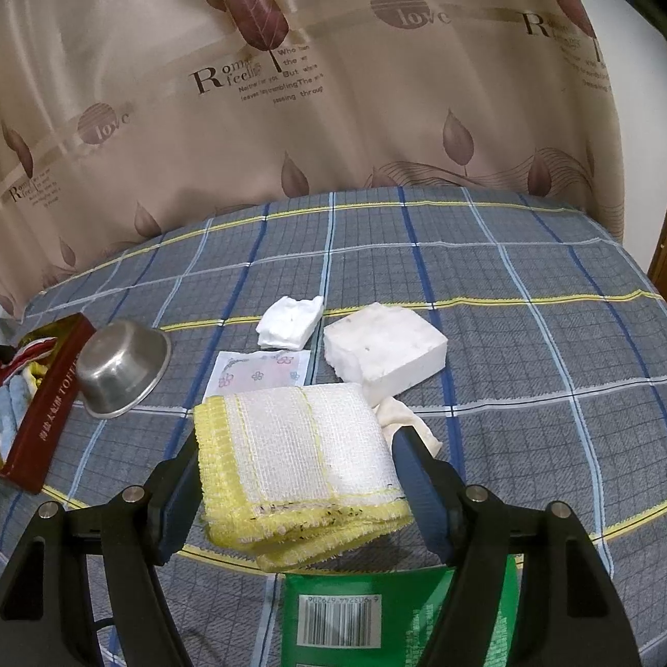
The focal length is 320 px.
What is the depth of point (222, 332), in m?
0.31
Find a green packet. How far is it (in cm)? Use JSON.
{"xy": [338, 619], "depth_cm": 8.3}
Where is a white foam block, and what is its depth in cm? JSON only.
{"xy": [384, 348], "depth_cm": 20.8}
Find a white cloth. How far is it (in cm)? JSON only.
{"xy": [287, 325], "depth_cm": 26.4}
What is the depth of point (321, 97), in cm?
32.7
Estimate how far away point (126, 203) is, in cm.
47.7
